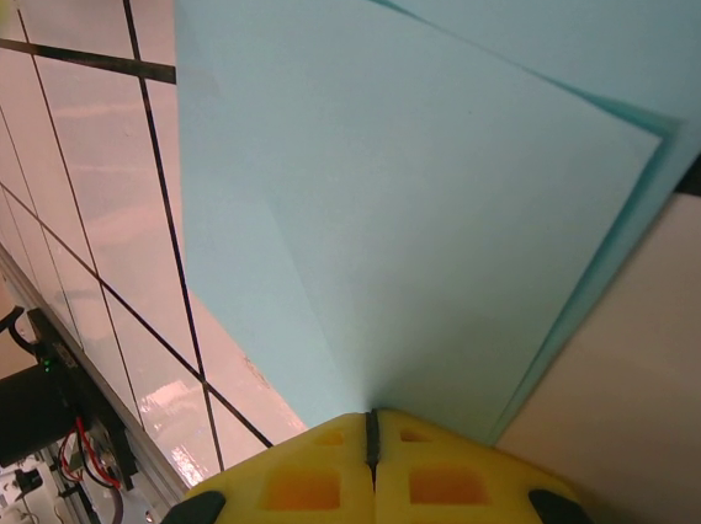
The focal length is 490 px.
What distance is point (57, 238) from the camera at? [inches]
10.7 in
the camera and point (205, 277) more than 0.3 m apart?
no
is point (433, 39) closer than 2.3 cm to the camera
no
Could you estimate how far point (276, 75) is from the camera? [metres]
0.082 m
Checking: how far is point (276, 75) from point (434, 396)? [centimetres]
6.0 cm
